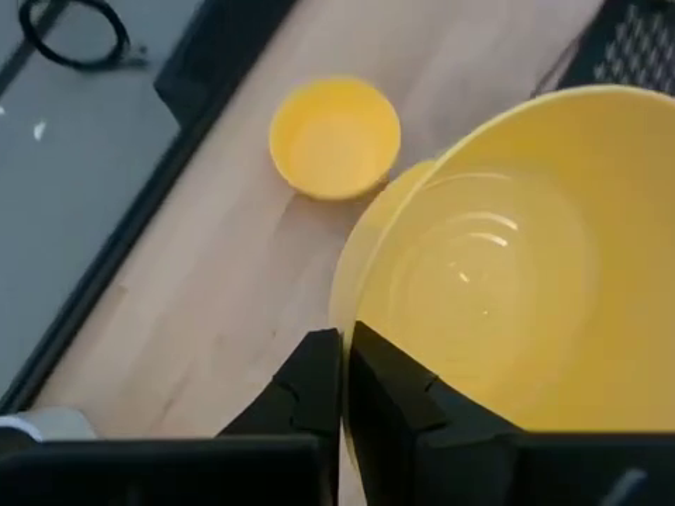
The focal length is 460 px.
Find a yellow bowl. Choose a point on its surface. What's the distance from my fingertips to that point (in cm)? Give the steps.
Where the fingertips would meet: at (334, 336), depth ≈ 11.0 cm
Yellow bowl: at (336, 125), depth ≈ 46.4 cm
Forward = object depth − fingertip depth = 46.4 − 11.0 = 35.4 cm
Right of the fingertips ≈ 3.6 cm
Down from the fingertips ≈ -15.3 cm
Total distance = √(forward² + right² + down²) = √(35.4² + 3.6² + (-15.3)²) = 38.7 cm
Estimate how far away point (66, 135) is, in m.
1.515
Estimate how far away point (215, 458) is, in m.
0.035
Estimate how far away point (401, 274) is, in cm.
14.3
